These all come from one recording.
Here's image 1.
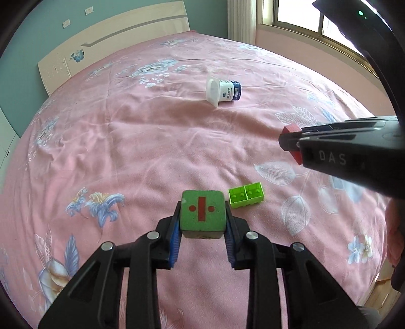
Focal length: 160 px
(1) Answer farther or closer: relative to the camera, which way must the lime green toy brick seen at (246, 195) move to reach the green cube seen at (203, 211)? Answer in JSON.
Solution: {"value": "closer"}
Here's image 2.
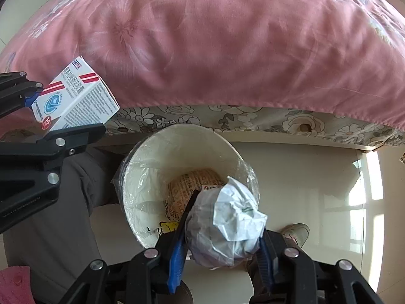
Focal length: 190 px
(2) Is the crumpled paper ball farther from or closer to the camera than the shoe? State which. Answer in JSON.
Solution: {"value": "closer"}
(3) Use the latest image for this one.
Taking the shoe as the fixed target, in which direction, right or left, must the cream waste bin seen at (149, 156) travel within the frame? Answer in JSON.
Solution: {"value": "right"}
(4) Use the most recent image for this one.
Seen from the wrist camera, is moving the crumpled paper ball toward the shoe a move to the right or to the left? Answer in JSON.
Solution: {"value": "right"}
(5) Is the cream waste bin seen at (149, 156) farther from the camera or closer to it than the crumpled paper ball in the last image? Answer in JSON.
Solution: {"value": "farther"}
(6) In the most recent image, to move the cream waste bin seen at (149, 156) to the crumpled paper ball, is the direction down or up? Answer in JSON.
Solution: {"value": "down"}
